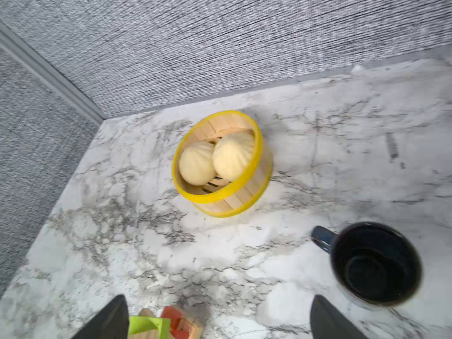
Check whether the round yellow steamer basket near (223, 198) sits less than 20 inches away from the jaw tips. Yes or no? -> Yes
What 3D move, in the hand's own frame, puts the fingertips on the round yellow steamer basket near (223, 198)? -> 0.3 inches right; 2.7 inches down; 8.1 inches forward
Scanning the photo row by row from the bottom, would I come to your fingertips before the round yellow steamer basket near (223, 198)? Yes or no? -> Yes
